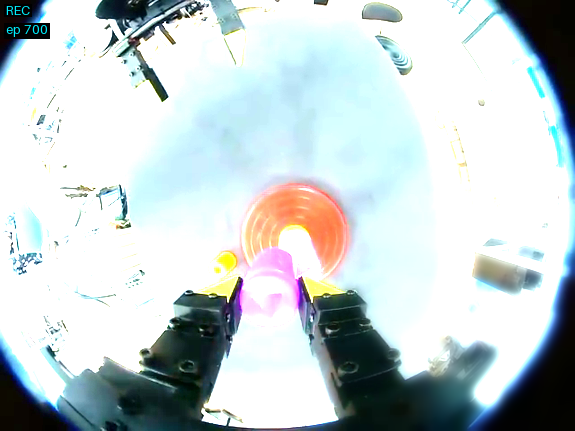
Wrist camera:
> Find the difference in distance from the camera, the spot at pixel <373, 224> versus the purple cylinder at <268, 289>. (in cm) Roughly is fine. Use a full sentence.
How much farther the spot at pixel <373, 224> is than the purple cylinder at <268, 289> from the camera: 22 cm.
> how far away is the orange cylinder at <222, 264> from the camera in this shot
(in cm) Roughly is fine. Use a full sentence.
Looking through the camera, the orange cylinder at <222, 264> is about 28 cm away.
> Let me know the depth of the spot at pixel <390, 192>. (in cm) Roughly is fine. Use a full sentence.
Relative to the camera, the spot at pixel <390, 192> sits at a depth of 30 cm.
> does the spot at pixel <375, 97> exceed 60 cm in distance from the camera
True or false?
false
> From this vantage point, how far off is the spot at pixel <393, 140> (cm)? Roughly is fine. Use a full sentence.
Relative to the camera, the spot at pixel <393, 140> sits at a depth of 29 cm.
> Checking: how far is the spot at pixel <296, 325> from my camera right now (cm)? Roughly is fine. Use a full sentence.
The spot at pixel <296, 325> has a depth from the camera of 32 cm.
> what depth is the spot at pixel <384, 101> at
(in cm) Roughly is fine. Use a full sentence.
The spot at pixel <384, 101> sits 29 cm from the camera.
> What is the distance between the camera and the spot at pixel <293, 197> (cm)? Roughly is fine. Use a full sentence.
From the viewpoint of this photo, the spot at pixel <293, 197> is 29 cm away.
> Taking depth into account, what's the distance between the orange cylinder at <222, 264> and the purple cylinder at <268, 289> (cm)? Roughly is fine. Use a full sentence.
Going straight from the orange cylinder at <222, 264> to the purple cylinder at <268, 289> covers 22 cm.
